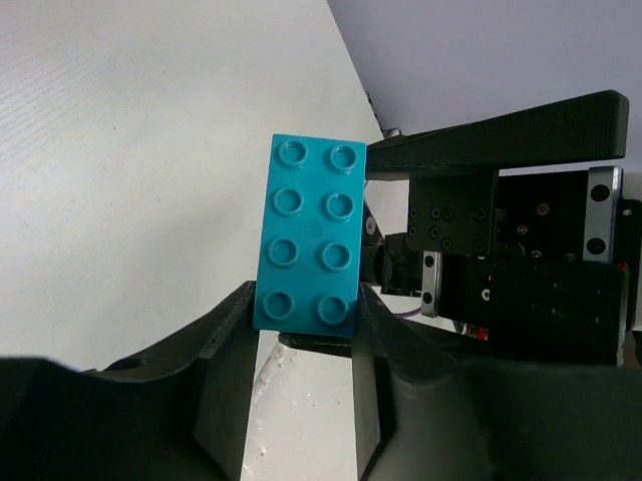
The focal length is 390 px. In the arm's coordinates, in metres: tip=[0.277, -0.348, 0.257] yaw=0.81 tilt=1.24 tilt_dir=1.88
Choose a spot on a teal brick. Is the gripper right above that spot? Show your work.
Teal brick: pixel (309, 235)
Going straight down, the gripper lands at: (55, 285)
Gap right in the image ≈ -0.017 m, after correcting for the viewing angle (in raw pixels, the point is right of the landing spot)
Gap up in the image ≈ 0.019 m
Image right, in the arm's axes = (cos(yaw), sin(yaw)) = (cos(0.81), sin(0.81)) = (0.689, 0.724)
Image up, in the arm's axes = (-sin(yaw), cos(yaw)) = (-0.724, 0.689)
Move = gap right × image right + gap up × image up = -0.017 × (0.689, 0.724) + 0.019 × (-0.724, 0.689) = (-0.025, 0.001) m
Goal = tip + move = (0.277, -0.348) + (-0.025, 0.001) = (0.252, -0.347) m
Length of the move = √((-0.025)² + 0.001²) = 0.025 m
Lined up (within 0.02 m)? 0.025 ≥ 0.02, so no
